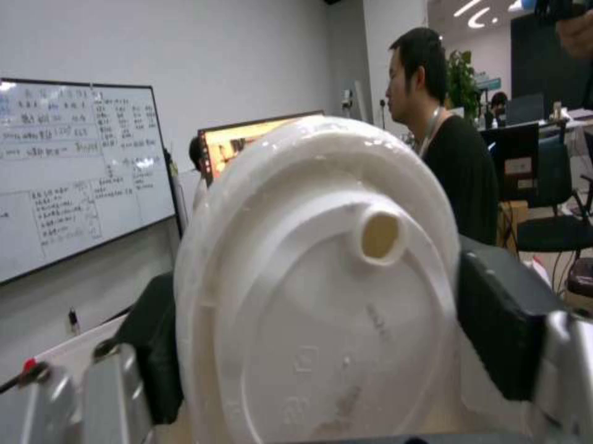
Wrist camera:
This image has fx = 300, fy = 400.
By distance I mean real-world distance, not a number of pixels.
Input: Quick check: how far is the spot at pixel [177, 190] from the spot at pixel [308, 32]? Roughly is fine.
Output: around 3.8 meters
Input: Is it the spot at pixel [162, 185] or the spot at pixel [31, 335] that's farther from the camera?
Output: the spot at pixel [162, 185]
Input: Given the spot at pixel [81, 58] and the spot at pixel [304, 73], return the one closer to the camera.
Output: the spot at pixel [81, 58]
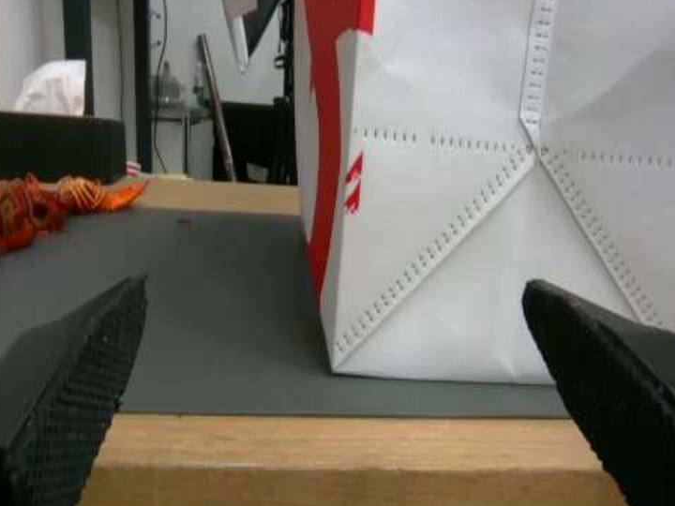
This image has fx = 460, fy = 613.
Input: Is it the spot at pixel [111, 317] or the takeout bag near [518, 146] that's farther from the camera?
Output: the takeout bag near [518, 146]
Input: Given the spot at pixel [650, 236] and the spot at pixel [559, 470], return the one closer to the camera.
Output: the spot at pixel [559, 470]
